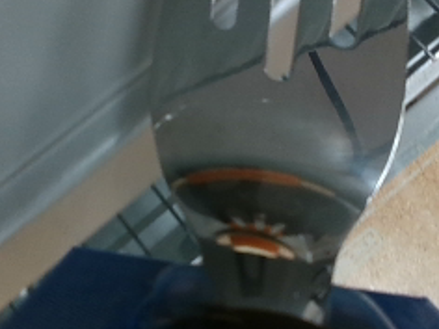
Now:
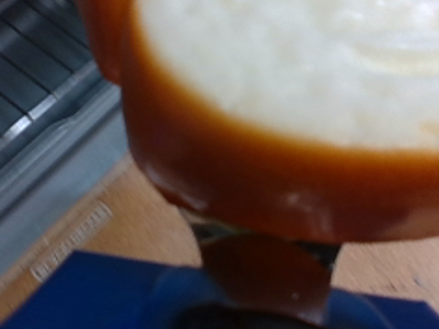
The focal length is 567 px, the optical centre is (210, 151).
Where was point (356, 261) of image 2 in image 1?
out of view
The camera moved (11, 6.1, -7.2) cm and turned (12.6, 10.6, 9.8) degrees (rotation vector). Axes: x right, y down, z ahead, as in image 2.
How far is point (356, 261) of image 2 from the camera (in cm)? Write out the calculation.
In image 1: out of view, so can't triangulate
Estimated depth ≈ 43.2 cm
